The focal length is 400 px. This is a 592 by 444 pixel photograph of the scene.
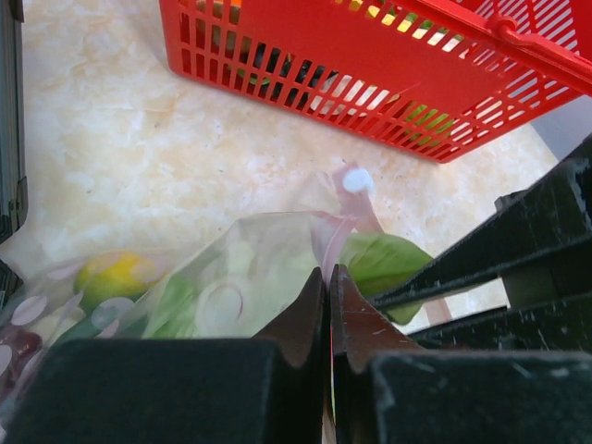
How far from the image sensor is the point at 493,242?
0.416 feet

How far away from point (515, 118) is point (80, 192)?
1.507 feet

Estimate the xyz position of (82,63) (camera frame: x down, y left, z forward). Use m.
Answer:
(-0.171, 0.229, 0.449)

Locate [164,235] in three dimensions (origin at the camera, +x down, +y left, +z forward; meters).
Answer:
(0.013, 0.131, 0.412)

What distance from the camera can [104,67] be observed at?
0.46m

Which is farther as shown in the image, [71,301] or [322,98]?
[322,98]

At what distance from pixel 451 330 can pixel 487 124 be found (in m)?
0.37

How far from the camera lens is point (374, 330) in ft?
0.28

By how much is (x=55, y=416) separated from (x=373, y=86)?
0.46m

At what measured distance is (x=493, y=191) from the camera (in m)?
0.58

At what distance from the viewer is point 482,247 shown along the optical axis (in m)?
0.13

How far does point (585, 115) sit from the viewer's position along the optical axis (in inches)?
25.10

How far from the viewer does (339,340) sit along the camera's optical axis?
0.08m

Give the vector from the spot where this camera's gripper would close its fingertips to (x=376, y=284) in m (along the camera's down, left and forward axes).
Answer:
(0.008, -0.022, 0.023)

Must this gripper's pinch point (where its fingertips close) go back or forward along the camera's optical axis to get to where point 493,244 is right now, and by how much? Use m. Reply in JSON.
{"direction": "back", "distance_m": 0.022}

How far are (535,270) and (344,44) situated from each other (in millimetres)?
307

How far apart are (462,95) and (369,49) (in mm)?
114

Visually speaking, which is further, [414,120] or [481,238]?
[414,120]

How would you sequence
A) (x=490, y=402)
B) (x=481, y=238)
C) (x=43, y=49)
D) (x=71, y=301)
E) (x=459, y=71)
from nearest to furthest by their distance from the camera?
(x=490, y=402) → (x=481, y=238) → (x=71, y=301) → (x=459, y=71) → (x=43, y=49)

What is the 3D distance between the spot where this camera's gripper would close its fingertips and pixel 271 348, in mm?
114

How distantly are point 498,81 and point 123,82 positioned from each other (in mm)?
395

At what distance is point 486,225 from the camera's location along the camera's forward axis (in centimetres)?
12.9

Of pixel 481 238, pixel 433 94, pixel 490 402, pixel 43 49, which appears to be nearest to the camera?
pixel 490 402

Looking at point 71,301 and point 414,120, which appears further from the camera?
point 414,120

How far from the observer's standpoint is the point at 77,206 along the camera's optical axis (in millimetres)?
397

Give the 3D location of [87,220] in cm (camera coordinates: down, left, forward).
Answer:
(-0.1, 19.7, 39.6)

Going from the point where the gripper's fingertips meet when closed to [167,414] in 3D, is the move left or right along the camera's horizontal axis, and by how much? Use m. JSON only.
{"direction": "left", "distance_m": 0.023}
